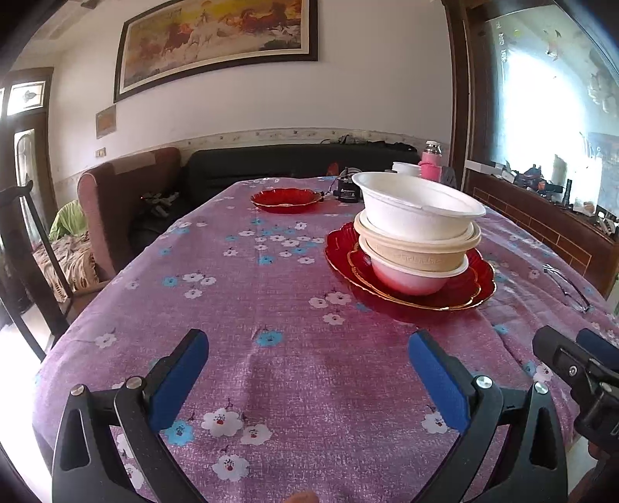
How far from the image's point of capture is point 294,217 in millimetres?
465

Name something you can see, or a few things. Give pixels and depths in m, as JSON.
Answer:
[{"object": "red plate", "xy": [476, 286], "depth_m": 0.222}]

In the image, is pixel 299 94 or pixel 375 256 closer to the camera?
pixel 375 256

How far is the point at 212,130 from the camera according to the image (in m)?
1.62

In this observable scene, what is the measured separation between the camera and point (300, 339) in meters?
0.20

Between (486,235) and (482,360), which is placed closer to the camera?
(482,360)

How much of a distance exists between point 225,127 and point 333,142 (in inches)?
34.80

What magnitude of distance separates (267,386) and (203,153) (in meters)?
1.85

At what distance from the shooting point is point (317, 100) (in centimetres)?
154.7

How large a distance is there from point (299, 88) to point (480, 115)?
1380mm

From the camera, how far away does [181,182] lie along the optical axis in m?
1.60

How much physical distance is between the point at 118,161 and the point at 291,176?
1.17 meters

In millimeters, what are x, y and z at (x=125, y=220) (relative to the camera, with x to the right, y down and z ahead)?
(-1061, -237, 1065)

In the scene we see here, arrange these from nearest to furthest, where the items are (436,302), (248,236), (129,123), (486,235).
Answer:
1. (436,302)
2. (248,236)
3. (486,235)
4. (129,123)

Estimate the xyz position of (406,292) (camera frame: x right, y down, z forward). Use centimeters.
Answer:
(10.3, 3.3, 23.6)

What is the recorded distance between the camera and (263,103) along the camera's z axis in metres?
1.54

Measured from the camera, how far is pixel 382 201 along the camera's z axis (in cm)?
20.4

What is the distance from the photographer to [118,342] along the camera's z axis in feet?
0.54
